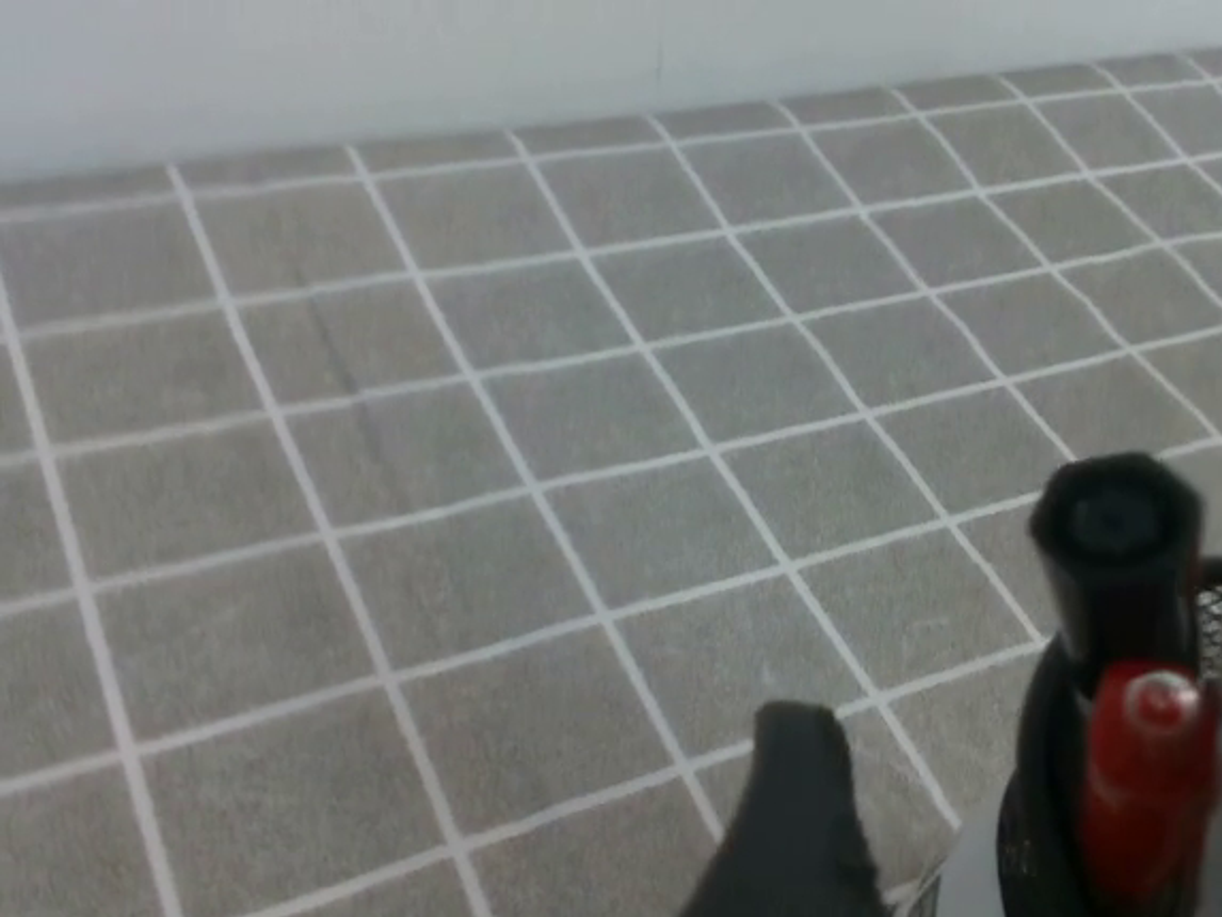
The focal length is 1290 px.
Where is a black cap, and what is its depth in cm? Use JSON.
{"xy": [1116, 523], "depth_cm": 13.1}
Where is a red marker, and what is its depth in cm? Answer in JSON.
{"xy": [1154, 724], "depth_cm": 12.1}
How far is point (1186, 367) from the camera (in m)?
0.382
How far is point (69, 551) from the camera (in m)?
0.265
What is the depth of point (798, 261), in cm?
37.8
